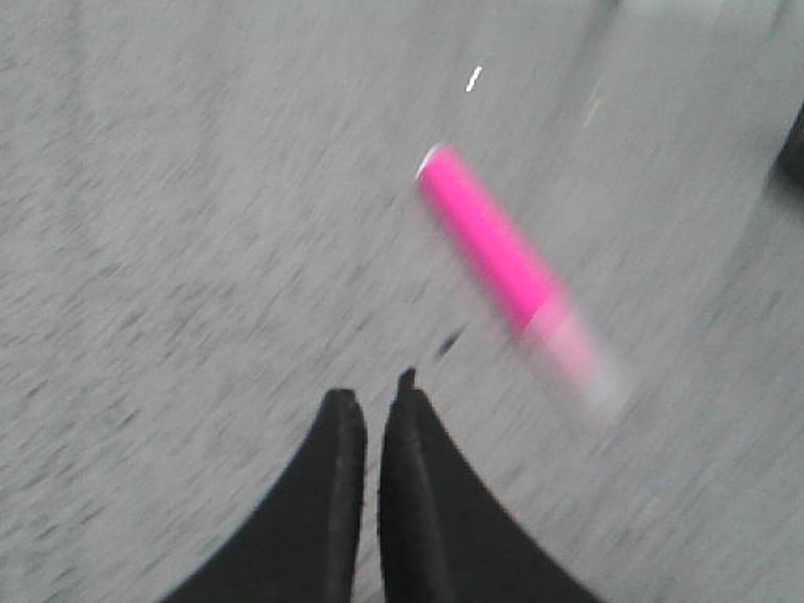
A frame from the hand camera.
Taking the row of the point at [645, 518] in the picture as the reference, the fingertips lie above it.
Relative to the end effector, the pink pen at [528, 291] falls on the right.
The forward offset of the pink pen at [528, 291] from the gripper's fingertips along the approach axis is 11.9 cm.
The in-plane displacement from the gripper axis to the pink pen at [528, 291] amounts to 4.9 cm to the right and 3.2 cm down.
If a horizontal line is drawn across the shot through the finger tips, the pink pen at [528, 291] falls above it.
